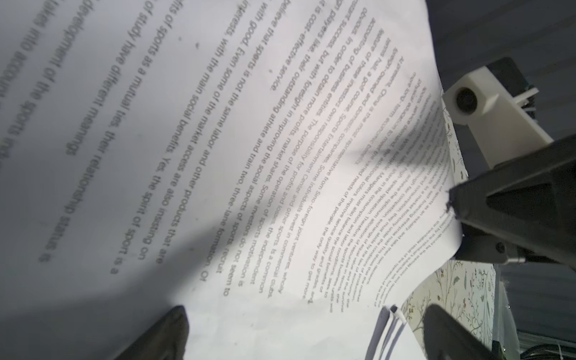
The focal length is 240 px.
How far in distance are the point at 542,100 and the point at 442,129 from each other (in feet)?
1.367

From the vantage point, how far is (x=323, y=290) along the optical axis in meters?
0.155

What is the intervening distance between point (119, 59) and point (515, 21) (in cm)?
55.2

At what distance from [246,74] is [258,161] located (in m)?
0.038

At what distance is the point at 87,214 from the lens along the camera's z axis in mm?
87

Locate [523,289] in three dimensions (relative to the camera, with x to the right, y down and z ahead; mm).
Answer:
(608, 263, 578)

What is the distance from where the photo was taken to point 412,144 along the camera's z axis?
0.155 metres

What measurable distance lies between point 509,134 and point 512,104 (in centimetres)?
2.1

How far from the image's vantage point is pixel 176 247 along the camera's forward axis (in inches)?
4.07

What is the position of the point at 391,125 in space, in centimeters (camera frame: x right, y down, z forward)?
(6.4, -3.2, 14.5)

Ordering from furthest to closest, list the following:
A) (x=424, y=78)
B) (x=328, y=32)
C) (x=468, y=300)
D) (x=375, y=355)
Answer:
(x=468, y=300) > (x=375, y=355) > (x=424, y=78) > (x=328, y=32)

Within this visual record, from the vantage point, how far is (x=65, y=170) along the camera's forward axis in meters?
0.084

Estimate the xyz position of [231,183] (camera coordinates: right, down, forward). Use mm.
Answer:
(-26, 2, 117)

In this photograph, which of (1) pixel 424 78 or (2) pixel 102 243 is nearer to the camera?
(2) pixel 102 243

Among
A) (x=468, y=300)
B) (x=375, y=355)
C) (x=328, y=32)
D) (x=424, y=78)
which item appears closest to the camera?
(x=328, y=32)

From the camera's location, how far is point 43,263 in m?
0.079

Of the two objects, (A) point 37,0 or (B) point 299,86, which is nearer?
(A) point 37,0

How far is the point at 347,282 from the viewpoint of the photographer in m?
0.169

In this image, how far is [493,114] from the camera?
0.176m

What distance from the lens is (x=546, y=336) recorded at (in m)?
0.599

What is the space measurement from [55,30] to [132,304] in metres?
0.088

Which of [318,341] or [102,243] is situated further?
[318,341]

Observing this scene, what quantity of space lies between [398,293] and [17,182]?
0.241 metres
